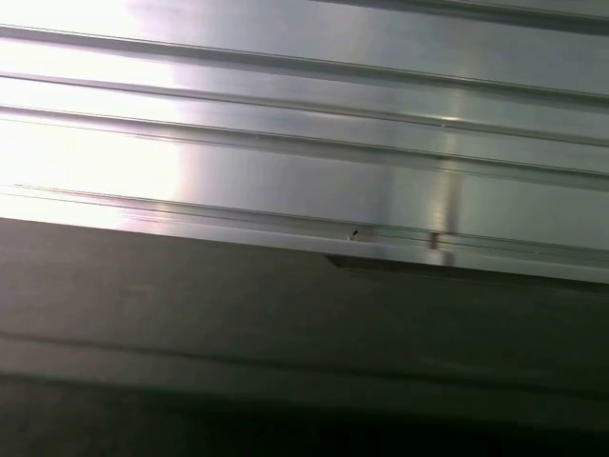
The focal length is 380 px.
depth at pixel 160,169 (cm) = 20.3
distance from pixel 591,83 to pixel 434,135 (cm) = 8.2
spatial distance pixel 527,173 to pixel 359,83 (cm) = 10.5
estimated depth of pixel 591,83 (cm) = 19.0
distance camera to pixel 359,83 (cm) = 18.9
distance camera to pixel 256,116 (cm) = 19.5
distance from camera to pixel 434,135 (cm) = 19.7
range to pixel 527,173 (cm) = 20.4
